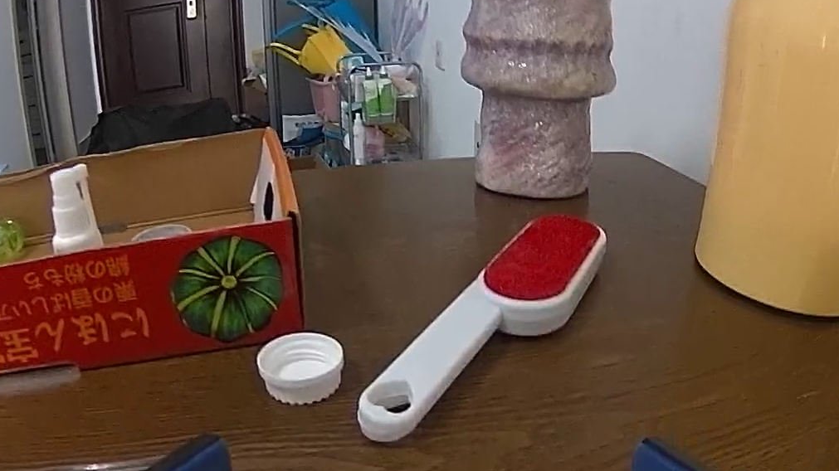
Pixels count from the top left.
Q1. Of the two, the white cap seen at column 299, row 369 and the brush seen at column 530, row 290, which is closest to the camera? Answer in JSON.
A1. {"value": "white cap"}

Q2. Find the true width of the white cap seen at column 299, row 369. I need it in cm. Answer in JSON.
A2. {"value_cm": 4.1}

